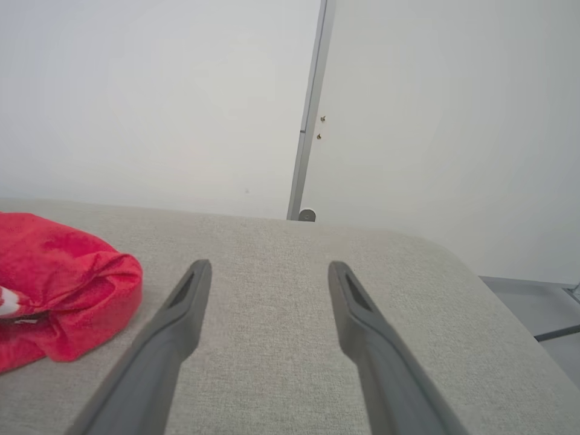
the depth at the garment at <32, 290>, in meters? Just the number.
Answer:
0.172
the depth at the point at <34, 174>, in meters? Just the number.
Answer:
0.570
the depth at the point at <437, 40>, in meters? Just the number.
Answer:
0.604
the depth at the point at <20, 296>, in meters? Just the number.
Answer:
0.167
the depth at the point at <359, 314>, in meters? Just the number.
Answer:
0.082
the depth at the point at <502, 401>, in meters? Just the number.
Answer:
0.247
